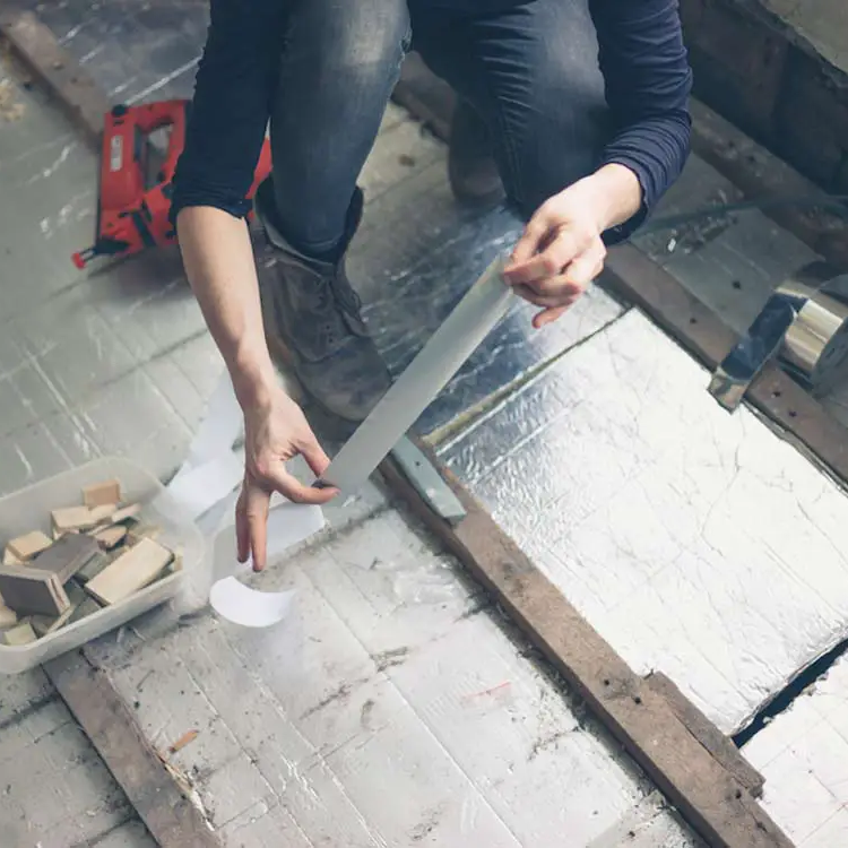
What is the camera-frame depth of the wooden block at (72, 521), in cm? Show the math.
Opposite edges: (51, 523), (93, 518)
Physical span across the line of sight ~ 6.1 cm
Span in the image = sqrt((93 - 51)**2 + (523 - 518)**2) = 42 px
Focal length ~ 1130 px
Distance from the camera = focal length * physical span / span in the image = 1130 * 6.1 / 42 = 164.1 cm
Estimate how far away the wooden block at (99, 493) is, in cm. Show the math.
Opposite edges: (82, 496), (120, 491)
Physical span across the line of sight ~ 5.6 cm
Span in the image = sqrt((120 - 82)**2 + (496 - 491)**2) = 38 px
Distance from the camera = focal length * physical span / span in the image = 1130 * 5.6 / 38 = 166.5 cm
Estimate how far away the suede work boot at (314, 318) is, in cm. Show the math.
Opposite edges: (263, 183), (356, 425)
Physical span across the line of sight ~ 40.0 cm
Span in the image = sqrt((356 - 263)**2 + (425 - 183)**2) = 259 px
Distance from the camera = focal length * physical span / span in the image = 1130 * 40.0 / 259 = 174.5 cm
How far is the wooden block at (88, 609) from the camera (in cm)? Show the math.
Opposite edges: (70, 621), (96, 600)
Physical span across the line of sight ~ 4.7 cm
Span in the image = sqrt((96 - 70)**2 + (621 - 600)**2) = 33 px
Distance from the camera = focal length * physical span / span in the image = 1130 * 4.7 / 33 = 160.9 cm
